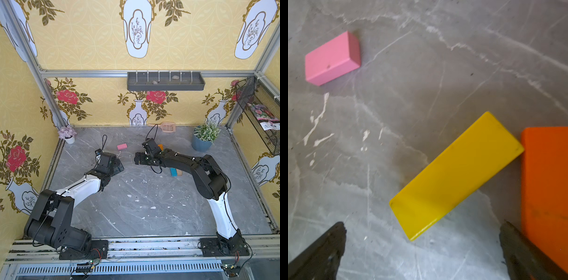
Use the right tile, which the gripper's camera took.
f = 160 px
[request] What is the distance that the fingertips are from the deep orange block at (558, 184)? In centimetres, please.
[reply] 7.8 cm
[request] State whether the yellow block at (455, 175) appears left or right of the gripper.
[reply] right
